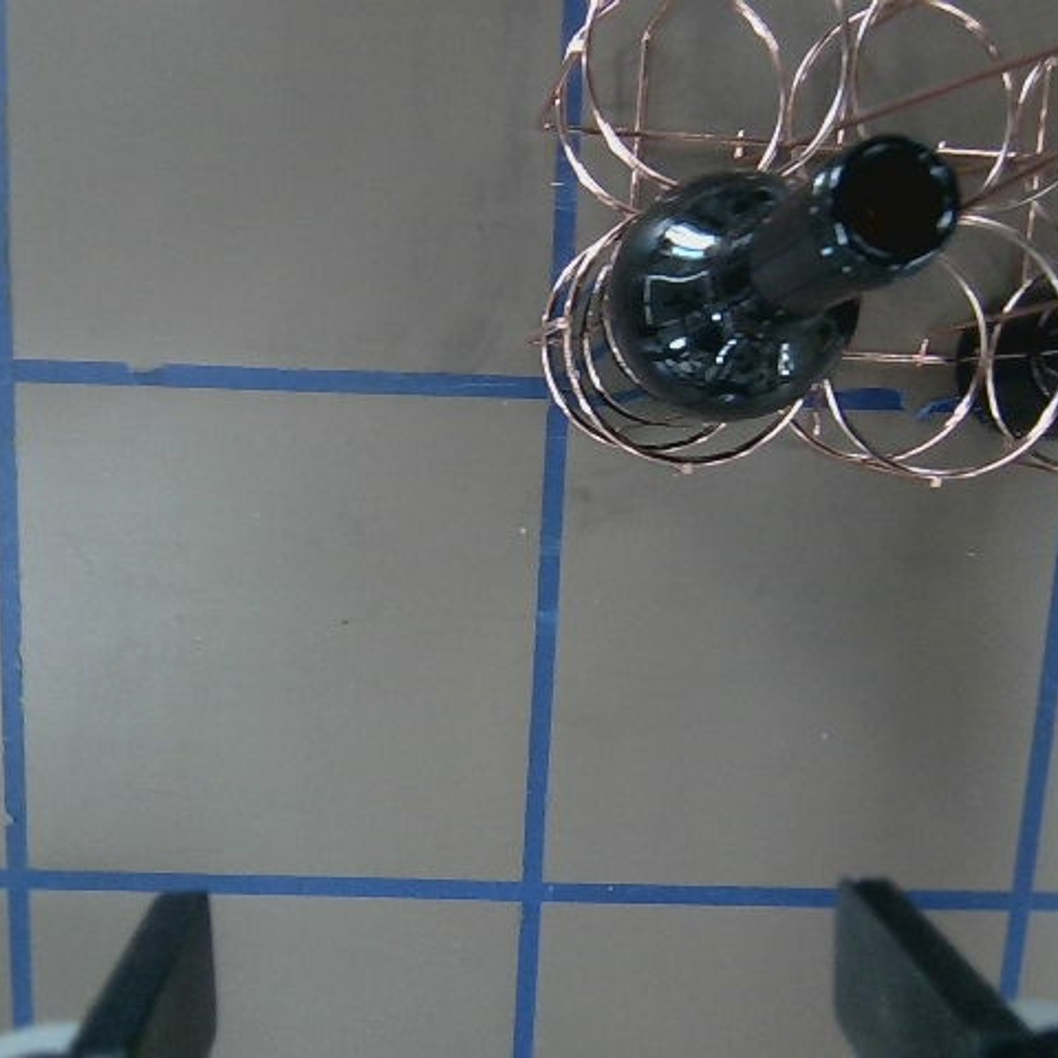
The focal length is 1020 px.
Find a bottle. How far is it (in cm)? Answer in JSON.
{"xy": [741, 270], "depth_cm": 25.4}
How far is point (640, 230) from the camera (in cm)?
28.8
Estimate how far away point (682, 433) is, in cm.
43.8
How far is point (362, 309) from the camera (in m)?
0.444
